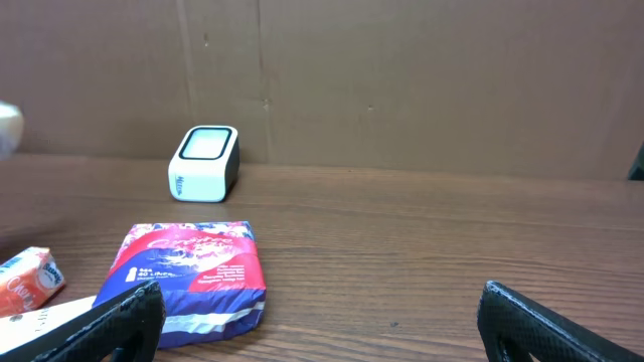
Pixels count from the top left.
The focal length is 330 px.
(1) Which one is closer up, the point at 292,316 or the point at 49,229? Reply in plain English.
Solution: That would be the point at 292,316.
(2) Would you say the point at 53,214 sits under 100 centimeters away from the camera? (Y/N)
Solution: Y.
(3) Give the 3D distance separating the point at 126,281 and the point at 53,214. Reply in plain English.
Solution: approx 32.5 centimeters
